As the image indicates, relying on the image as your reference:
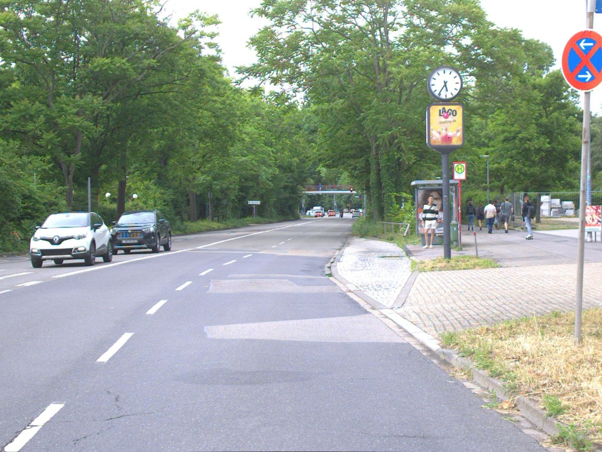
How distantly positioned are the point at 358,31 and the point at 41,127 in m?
20.7

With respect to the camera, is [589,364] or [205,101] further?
[205,101]

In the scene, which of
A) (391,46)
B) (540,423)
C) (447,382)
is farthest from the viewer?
(391,46)

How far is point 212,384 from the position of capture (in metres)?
11.9

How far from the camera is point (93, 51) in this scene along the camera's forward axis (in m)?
64.0

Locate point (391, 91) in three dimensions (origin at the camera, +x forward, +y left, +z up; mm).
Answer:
(71464, -5026, 7376)

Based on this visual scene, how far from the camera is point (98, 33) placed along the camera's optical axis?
209 ft

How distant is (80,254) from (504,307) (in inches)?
737

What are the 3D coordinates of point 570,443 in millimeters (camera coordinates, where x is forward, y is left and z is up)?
(8168, -1703, -1365)

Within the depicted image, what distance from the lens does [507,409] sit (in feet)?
33.1

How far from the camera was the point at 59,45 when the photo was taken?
63751mm

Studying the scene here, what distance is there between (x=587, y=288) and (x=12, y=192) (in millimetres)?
33695

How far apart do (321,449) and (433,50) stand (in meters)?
59.1

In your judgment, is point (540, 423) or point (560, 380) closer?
point (540, 423)

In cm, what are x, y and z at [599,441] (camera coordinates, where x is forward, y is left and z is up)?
(801, -185, -132)

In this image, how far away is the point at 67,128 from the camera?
6517 cm

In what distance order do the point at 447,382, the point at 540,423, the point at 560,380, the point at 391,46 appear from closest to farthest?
1. the point at 540,423
2. the point at 560,380
3. the point at 447,382
4. the point at 391,46

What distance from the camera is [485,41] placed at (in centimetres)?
6570

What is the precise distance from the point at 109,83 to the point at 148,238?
18.9m

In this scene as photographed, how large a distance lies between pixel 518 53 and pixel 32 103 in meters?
24.5

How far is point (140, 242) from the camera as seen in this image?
47.9 m

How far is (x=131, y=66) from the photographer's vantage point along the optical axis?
206ft

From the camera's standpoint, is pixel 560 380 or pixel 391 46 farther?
pixel 391 46
